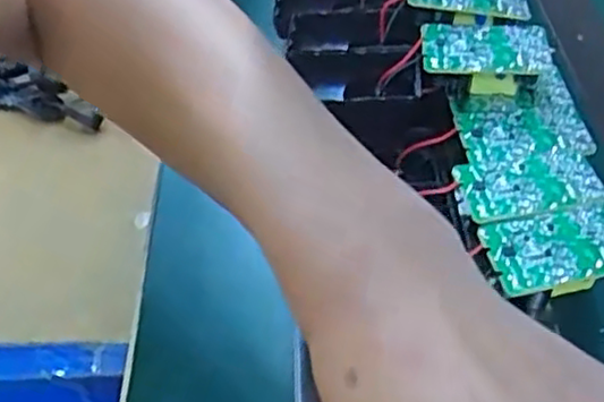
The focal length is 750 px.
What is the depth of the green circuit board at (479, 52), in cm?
38.2
